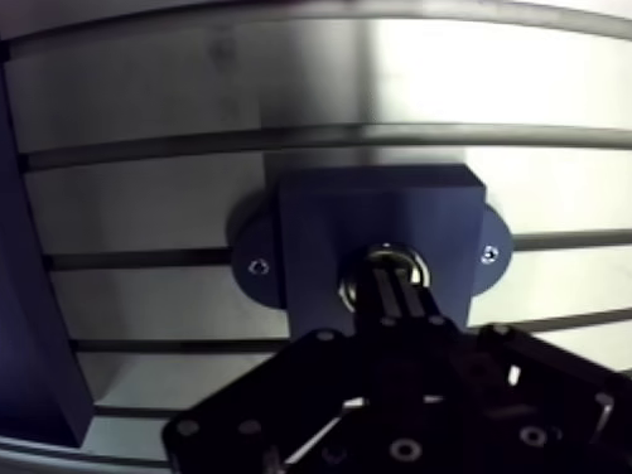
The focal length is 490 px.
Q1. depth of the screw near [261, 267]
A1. 7.7 inches

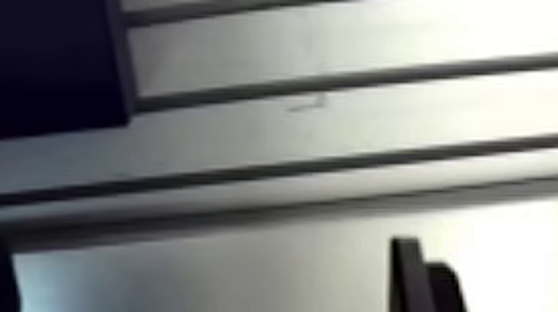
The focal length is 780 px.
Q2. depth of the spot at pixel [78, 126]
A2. 16.0 inches

